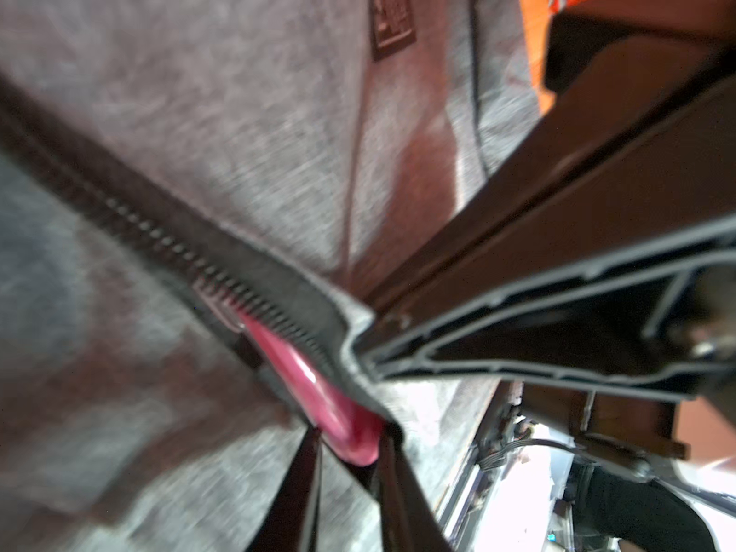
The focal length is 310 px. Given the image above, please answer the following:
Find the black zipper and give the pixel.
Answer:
[115,205]

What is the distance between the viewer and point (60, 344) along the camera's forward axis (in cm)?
6.2

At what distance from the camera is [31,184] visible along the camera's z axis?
0.155ft

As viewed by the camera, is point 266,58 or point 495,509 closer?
point 266,58

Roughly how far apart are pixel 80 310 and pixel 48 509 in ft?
0.155

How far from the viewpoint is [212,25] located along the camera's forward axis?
5.7 cm

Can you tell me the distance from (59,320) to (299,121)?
0.066 meters

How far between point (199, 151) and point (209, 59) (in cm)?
1.7

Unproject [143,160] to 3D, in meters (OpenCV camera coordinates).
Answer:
(-0.044, -0.021, 0.056)

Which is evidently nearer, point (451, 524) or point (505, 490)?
point (451, 524)

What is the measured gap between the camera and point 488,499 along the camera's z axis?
39.0 cm

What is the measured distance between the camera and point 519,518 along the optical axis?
510 millimetres

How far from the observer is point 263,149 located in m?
0.070

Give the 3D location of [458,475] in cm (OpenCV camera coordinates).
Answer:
(8.9, 18.6, 32.3)

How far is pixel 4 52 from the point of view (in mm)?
44

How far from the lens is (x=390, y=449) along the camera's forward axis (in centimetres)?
8.3

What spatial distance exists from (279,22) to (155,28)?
26 mm
